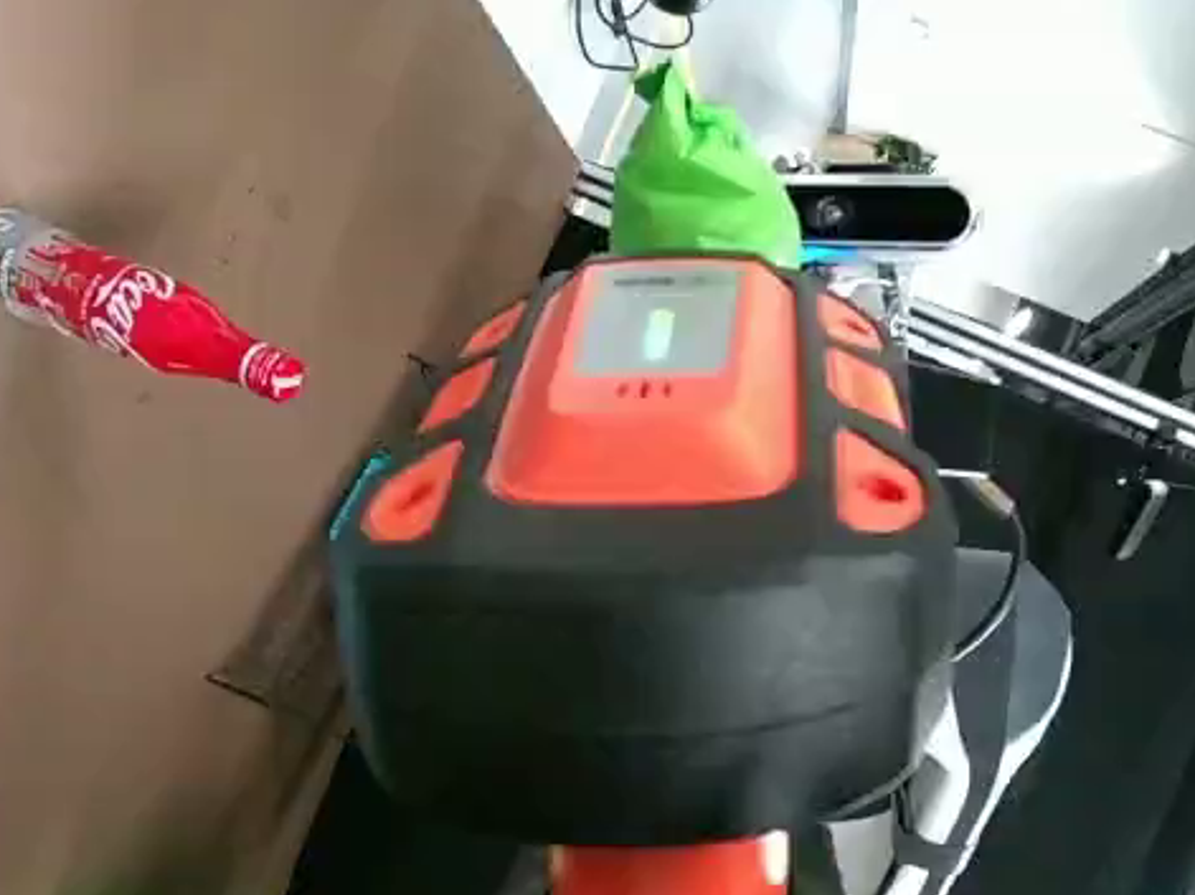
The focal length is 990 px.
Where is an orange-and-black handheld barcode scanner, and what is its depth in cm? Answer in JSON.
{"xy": [648, 566], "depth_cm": 8.9}
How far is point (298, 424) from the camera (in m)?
0.908
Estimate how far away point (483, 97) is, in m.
0.983
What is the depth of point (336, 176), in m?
0.807
